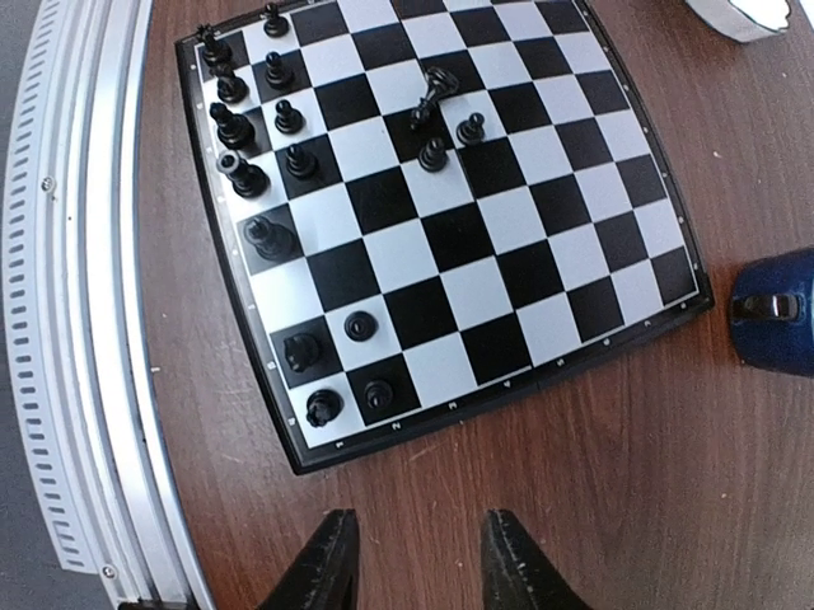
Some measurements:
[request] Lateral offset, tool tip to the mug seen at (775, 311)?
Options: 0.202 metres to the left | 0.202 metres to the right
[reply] 0.202 metres to the right
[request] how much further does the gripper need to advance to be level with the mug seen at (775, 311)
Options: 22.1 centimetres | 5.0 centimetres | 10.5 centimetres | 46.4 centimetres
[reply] 10.5 centimetres
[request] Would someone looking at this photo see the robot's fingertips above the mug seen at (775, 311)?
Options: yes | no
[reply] no
